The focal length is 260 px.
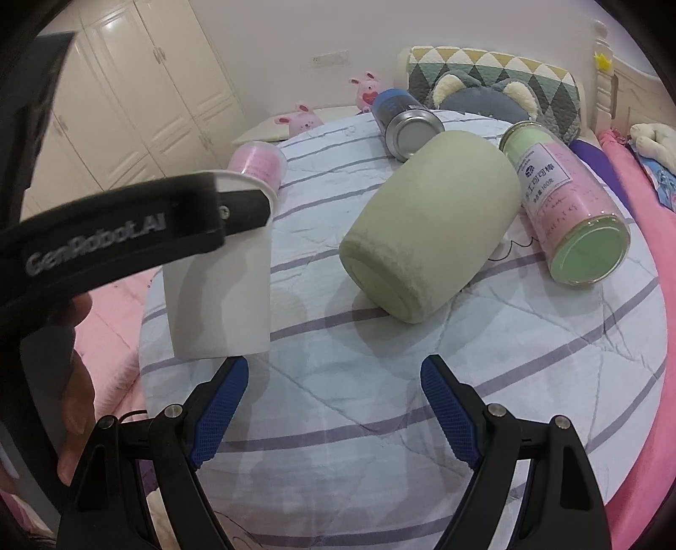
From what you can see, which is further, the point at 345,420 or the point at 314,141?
the point at 314,141

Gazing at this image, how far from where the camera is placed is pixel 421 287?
108mm

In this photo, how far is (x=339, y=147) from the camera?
0.303m

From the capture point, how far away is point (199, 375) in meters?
0.158

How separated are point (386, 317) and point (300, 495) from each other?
11.0 cm

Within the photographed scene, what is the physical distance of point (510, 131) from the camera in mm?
152

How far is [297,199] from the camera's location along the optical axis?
9.82 inches

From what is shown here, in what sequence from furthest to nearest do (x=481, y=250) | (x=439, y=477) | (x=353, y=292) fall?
1. (x=353, y=292)
2. (x=481, y=250)
3. (x=439, y=477)

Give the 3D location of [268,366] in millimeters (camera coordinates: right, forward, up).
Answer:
(-39, 151, -47)

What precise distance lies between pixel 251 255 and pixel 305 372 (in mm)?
72

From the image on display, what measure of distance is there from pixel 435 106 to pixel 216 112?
159.5 centimetres

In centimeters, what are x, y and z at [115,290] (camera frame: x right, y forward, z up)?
(-70.8, 63.0, 0.0)

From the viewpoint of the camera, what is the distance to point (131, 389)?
476 millimetres

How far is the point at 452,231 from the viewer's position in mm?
106

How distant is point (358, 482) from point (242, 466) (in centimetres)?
6.5

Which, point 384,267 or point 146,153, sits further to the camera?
point 146,153

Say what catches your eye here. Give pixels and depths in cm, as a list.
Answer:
- pale green cup [426, 229]: 10.6 cm

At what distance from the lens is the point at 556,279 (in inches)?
4.66
